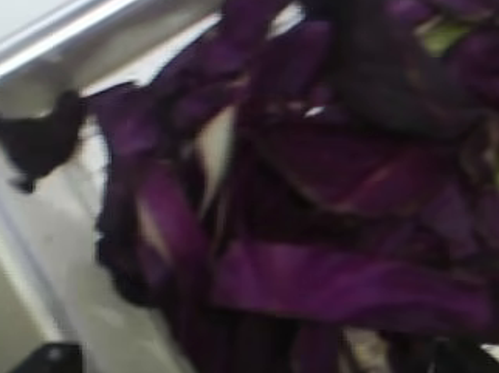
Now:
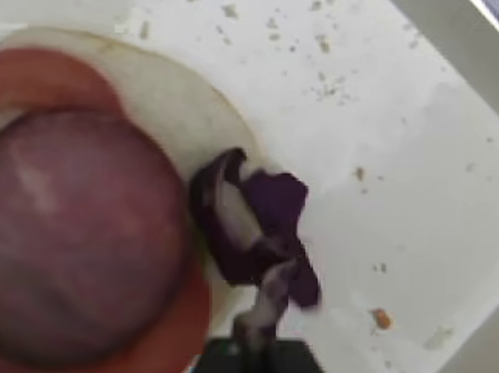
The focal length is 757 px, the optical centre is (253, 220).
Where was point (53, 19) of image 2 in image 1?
out of view
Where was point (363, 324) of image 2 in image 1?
out of view
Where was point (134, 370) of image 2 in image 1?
out of view
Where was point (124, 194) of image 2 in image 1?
out of view
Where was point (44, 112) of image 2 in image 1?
out of view
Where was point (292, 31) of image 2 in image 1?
out of view
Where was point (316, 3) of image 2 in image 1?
out of view
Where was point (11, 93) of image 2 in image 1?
out of view
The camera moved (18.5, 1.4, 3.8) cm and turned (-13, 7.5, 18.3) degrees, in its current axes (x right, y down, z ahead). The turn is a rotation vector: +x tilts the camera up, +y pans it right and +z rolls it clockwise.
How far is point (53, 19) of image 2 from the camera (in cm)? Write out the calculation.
Match in image 1: out of view, so can't triangulate
Depth by eye: about 19.4 cm
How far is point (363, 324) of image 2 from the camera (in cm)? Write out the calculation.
Match in image 1: out of view, so can't triangulate
Depth by eye: about 23.8 cm
